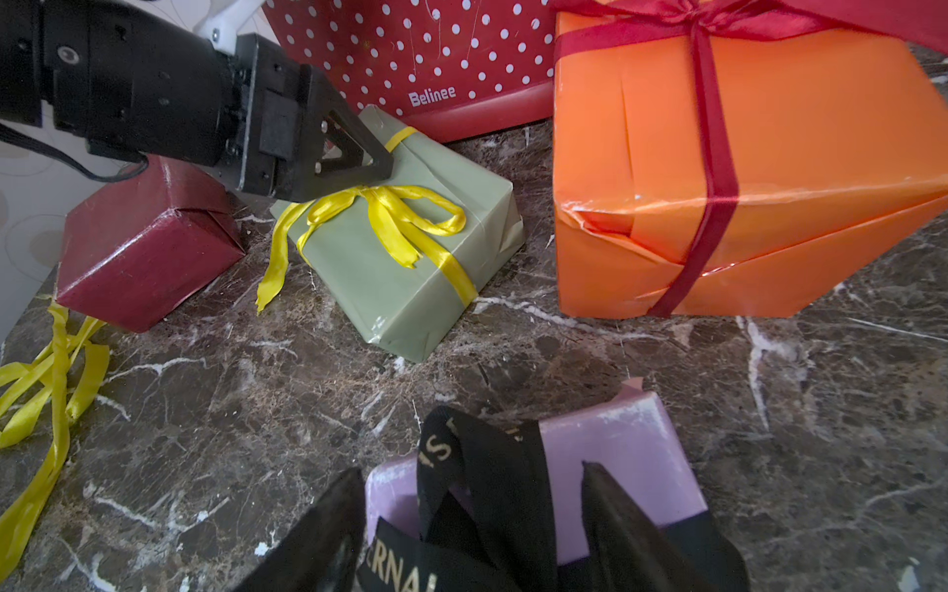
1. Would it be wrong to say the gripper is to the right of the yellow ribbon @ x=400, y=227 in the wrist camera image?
No.
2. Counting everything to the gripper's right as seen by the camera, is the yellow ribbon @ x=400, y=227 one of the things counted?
No.
